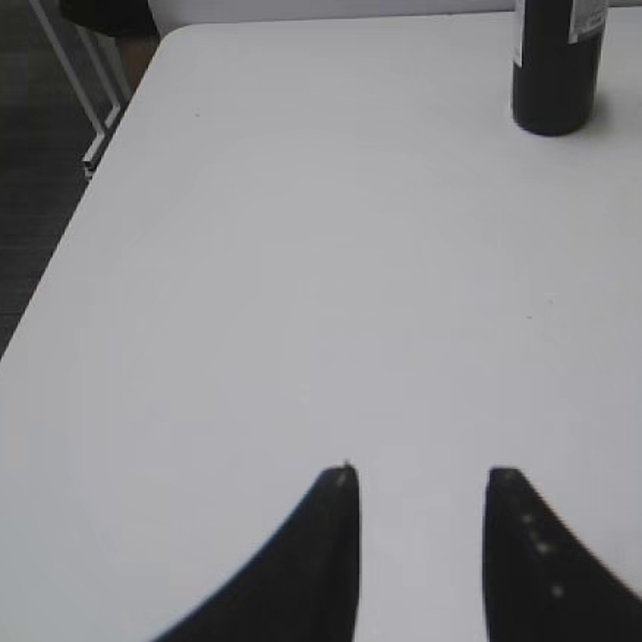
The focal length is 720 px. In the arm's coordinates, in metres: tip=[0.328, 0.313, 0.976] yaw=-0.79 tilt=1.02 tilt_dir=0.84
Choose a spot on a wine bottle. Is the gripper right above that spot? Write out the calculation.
Wine bottle: at (560, 68)
Going straight down, the gripper lands: below the picture
Gap right in the picture ≈ 0.082 m
Gap up in the picture ≈ 0.387 m
Picture right, in the arm's axes = (cos(yaw), sin(yaw)) = (cos(-0.79), sin(-0.79)) = (0.704, -0.710)
Picture up, in the arm's axes = (-sin(yaw), cos(yaw)) = (0.710, 0.704)
Move = gap right * picture right + gap up * picture up = 0.082 * (0.704, -0.710) + 0.387 * (0.710, 0.704) = (0.332, 0.214) m
Target = tip + move = (0.328, 0.313) + (0.332, 0.214) = (0.660, 0.527) m
Length of the move = sqrt(0.332^2 + 0.214^2) = 0.395 m
Lined up (within 0.02 m)? 0.395 >= 0.02, so no
